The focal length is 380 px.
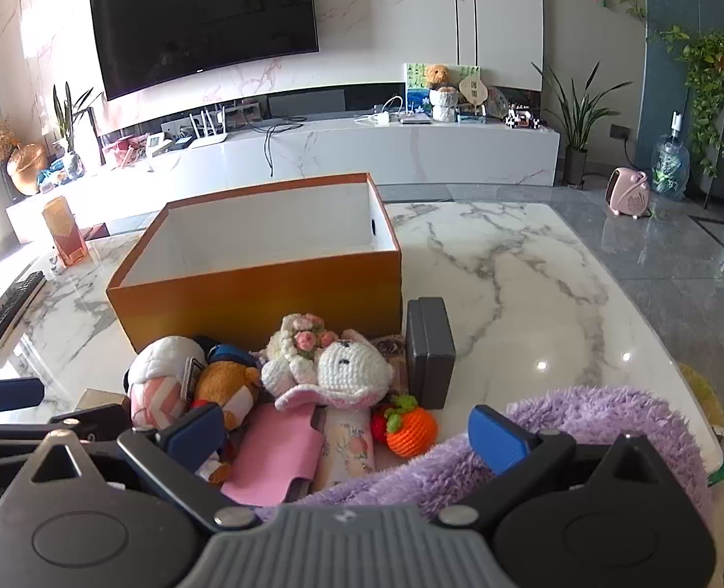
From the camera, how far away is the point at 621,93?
5.549 feet

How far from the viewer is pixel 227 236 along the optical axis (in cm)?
53.4

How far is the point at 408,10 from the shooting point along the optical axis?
4.988 ft

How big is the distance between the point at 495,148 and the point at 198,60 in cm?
157.4

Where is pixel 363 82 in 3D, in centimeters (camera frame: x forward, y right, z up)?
(177.6, 1.5, 110.7)

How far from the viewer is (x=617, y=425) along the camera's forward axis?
0.143 m

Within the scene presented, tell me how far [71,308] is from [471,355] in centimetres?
61.5

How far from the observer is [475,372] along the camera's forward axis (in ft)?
1.218

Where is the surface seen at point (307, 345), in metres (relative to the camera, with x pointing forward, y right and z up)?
(0.311, -0.045, -0.043)

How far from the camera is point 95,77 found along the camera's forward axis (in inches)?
60.41

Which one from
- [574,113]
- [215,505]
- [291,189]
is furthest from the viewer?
[574,113]

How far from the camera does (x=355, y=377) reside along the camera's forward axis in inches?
11.35

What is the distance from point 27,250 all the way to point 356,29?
239.6 cm

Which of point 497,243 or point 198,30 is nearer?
point 497,243

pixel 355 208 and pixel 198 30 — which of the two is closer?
pixel 355 208

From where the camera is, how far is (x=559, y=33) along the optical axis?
5.049 ft

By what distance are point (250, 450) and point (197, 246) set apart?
35.9 centimetres

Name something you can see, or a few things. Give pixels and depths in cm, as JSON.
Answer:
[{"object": "fluffy purple fabric", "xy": [582, 420], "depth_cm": 16.2}, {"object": "pink flat case", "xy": [273, 456], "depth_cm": 27.7}, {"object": "dark grey hinged case", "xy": [429, 350], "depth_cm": 30.0}, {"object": "orange crocheted fruit", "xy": [412, 431], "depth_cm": 28.2}]
